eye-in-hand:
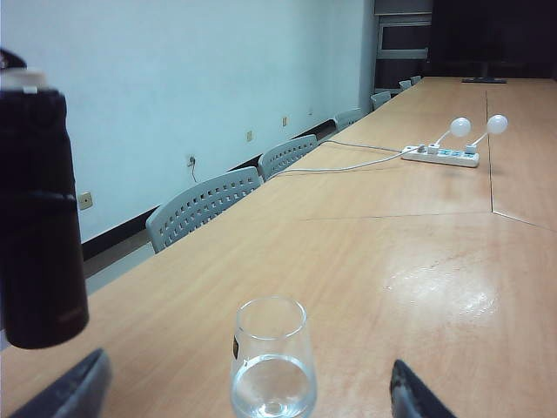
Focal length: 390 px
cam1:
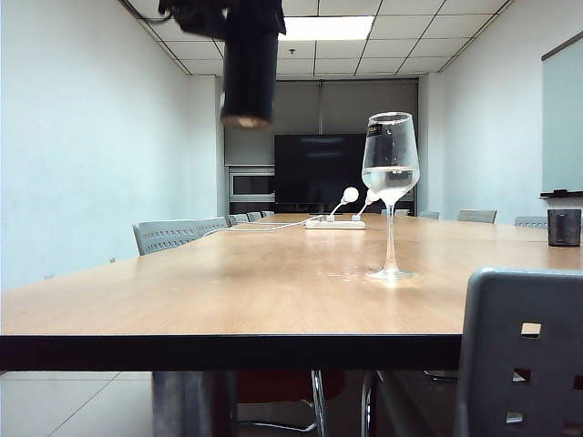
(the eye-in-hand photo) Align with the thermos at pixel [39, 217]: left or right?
left
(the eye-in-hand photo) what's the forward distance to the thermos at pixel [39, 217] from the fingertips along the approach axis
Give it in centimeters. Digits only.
17.8
